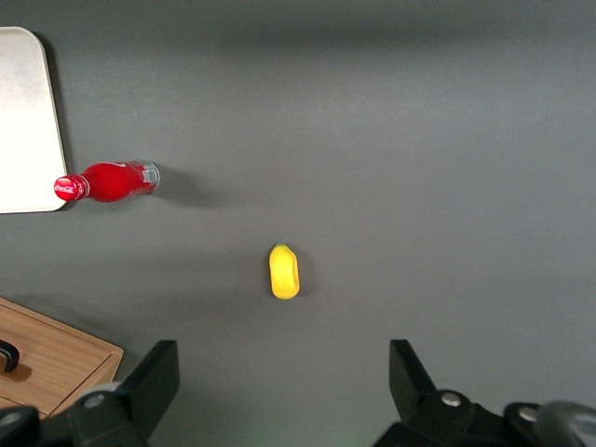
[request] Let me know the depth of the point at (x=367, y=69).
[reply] About 20.7 inches.
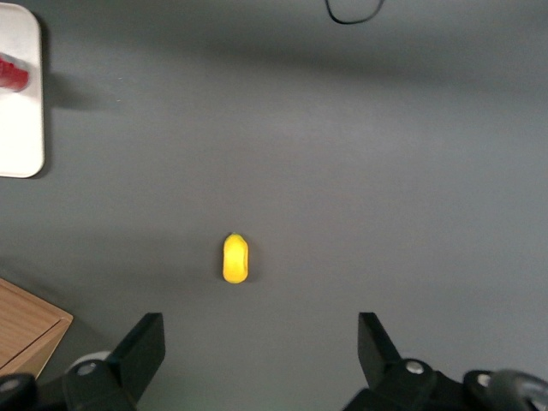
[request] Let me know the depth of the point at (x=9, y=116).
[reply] About 21.1 inches.
